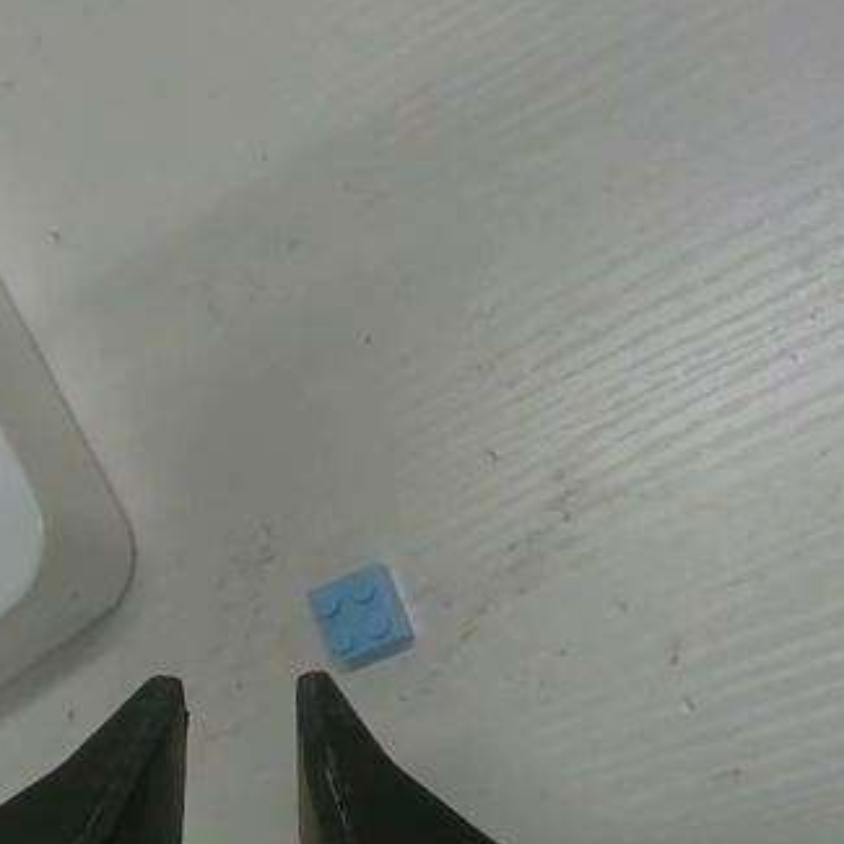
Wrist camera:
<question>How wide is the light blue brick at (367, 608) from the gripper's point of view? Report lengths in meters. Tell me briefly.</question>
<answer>Just about 0.018 metres.</answer>
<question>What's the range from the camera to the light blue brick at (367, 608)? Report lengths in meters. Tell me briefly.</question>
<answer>0.206 metres from the camera.</answer>
